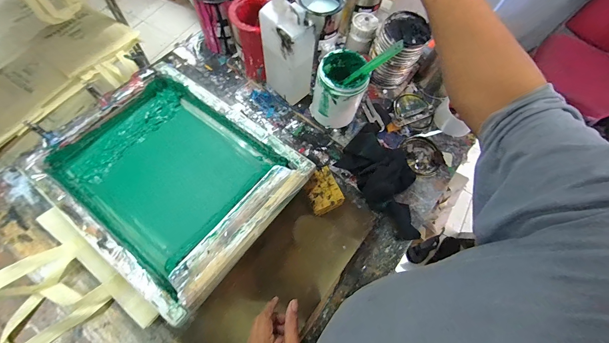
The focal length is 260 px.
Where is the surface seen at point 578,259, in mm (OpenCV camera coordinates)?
(197, 63, 191)

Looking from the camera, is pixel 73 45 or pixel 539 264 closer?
pixel 539 264

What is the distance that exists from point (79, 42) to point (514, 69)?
1.488 meters

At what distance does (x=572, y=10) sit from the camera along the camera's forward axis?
150.7 centimetres

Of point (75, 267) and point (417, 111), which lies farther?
point (417, 111)

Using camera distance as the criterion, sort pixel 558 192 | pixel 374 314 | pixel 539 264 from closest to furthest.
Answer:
1. pixel 539 264
2. pixel 558 192
3. pixel 374 314

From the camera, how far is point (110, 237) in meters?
0.450

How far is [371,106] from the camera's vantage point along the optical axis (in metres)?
0.636

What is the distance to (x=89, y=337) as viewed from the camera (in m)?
0.440

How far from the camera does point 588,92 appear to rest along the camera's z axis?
1.210 m

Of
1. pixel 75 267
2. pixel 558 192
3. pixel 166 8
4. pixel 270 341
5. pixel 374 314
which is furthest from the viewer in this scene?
pixel 166 8

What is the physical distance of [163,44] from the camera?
1710 millimetres

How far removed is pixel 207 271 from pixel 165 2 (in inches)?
82.86

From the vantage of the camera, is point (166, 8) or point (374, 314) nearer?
point (374, 314)

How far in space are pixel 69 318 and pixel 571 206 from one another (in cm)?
69.3

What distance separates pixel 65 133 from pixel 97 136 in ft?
0.180

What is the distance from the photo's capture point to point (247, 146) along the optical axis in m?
0.575

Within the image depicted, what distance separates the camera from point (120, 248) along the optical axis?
44.2 cm

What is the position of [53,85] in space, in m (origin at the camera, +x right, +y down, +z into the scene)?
(-0.996, -0.341, 1.035)

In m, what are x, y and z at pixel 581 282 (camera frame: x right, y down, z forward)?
(0.191, 0.076, 0.183)

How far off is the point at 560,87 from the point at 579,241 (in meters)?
1.588

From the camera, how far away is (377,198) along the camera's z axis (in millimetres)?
567

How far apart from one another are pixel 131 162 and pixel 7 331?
333 mm
